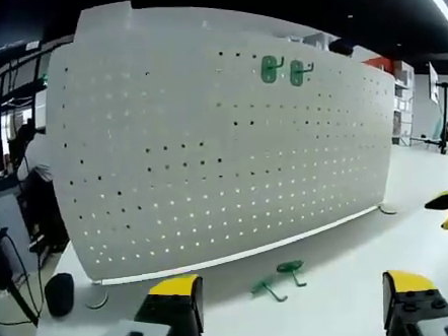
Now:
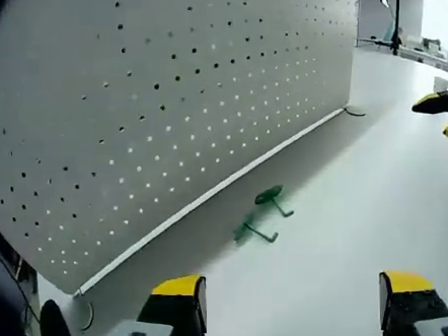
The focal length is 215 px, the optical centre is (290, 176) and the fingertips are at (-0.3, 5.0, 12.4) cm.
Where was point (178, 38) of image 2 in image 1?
[242, 126]
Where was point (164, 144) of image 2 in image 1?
[215, 204]
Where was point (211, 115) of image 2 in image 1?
[257, 193]
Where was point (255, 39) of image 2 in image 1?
[302, 136]
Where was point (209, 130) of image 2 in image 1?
[253, 204]
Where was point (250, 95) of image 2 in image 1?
[291, 184]
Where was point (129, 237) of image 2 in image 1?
[163, 263]
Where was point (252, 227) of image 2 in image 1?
[268, 287]
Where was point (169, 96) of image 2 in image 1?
[227, 170]
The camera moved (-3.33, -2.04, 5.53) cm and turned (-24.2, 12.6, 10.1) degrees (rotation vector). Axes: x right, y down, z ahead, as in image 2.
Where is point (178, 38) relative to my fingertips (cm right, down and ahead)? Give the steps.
Same point in image 1: (242, 126)
Lens distortion: too large to triangulate
Estimated depth ≈ 16.8 cm
Right of the camera ≈ -11.8 cm
Down from the camera ≈ -14.5 cm
From the fingertips = (right, down, depth) - fingertips = (-11.8, -14.5, 16.8) - (-0.3, 5.0, 12.4) = (-11.5, -19.5, 4.4) cm
Between the fingers? no
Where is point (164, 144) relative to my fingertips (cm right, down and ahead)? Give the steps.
Same point in image 1: (215, 204)
Lens distortion: too large to triangulate
Estimated depth ≈ 21.7 cm
Right of the camera ≈ -14.7 cm
Down from the camera ≈ -3.7 cm
From the fingertips = (right, down, depth) - fingertips = (-14.7, -3.7, 21.7) - (-0.3, 5.0, 12.4) = (-14.4, -8.7, 9.3) cm
Between the fingers? no
